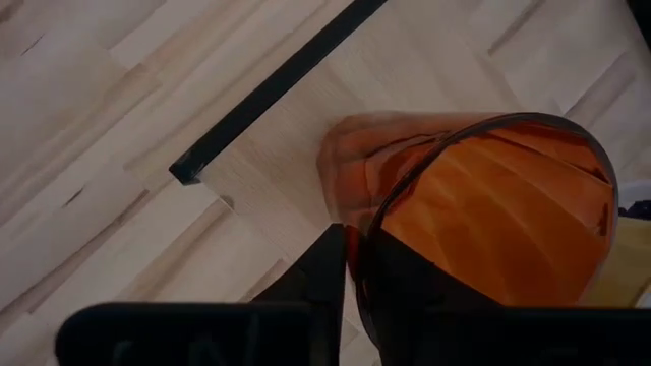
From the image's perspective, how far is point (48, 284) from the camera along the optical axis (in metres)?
0.298

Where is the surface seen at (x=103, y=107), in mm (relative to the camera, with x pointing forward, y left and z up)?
(286, 197, 69)

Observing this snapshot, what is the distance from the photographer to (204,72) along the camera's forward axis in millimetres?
300

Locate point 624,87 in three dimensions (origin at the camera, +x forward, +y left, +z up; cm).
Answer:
(44.1, -40.1, 13.3)

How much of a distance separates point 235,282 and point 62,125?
0.211 metres

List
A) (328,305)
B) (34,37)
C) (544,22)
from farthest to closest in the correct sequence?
(544,22)
(34,37)
(328,305)

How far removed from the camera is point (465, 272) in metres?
0.121

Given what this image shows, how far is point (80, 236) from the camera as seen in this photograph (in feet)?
0.979

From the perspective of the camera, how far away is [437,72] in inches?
8.02

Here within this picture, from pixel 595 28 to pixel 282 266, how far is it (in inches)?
19.09

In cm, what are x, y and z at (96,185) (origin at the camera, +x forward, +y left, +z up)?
(29.5, 21.0, 0.1)

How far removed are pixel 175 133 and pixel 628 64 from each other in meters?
0.570

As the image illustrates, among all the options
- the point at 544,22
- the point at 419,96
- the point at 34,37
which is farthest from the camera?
the point at 544,22

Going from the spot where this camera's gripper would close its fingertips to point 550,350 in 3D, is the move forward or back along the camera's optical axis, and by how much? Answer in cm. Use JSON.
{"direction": "back", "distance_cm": 7.4}

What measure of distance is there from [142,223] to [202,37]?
0.181 metres

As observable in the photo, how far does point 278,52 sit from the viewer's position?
0.314 metres

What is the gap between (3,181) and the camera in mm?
278

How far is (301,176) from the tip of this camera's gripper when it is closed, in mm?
94

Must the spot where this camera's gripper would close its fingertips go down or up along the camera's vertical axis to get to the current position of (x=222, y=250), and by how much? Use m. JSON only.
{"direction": "down", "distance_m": 0.046}

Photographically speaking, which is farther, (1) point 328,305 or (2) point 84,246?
(2) point 84,246

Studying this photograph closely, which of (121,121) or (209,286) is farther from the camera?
(209,286)

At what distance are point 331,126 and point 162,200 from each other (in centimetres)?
20.2

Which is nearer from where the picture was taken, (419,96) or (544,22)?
(419,96)

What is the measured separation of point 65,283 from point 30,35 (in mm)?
216

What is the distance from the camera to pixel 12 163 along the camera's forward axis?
27.8cm

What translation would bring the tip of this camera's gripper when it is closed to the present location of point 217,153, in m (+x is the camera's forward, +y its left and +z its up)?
(0.054, 0.065, 0.036)

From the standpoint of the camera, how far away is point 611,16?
41.6cm
